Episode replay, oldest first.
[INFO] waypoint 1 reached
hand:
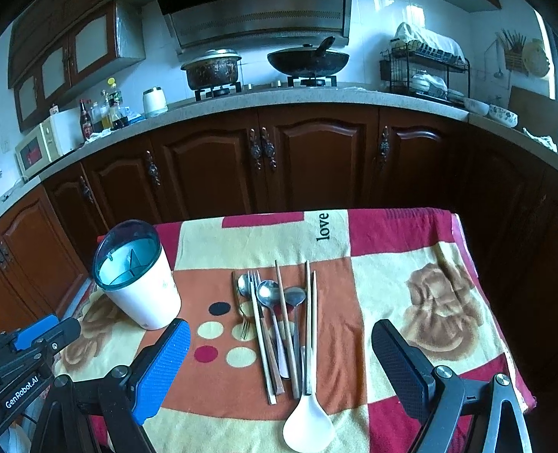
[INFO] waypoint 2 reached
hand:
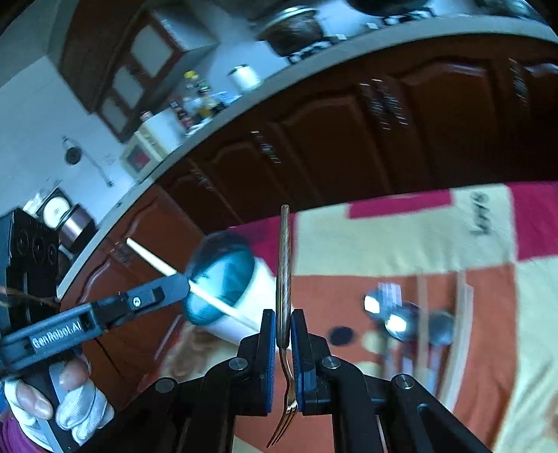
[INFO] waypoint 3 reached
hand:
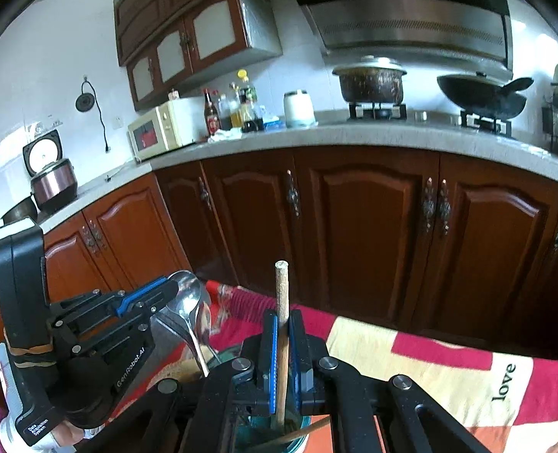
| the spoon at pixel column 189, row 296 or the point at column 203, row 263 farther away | The point at column 203, row 263. |
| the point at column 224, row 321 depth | 42.5 cm. |
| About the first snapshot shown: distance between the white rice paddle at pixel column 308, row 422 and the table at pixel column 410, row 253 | 34.4 cm. |
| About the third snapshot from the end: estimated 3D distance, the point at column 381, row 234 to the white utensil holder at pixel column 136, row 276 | 41.3 cm. |
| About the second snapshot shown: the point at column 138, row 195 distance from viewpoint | 113.4 cm. |
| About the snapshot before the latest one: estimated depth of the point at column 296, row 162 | 80.3 cm. |
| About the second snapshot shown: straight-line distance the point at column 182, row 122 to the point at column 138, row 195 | 47.6 cm. |
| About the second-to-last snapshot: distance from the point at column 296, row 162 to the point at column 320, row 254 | 51.4 cm. |
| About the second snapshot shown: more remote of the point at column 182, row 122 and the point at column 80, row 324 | The point at column 182, row 122. |
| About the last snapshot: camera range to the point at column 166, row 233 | 117.7 cm. |
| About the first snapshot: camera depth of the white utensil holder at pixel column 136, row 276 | 26.0 cm. |
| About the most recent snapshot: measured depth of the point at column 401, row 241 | 60.4 cm. |
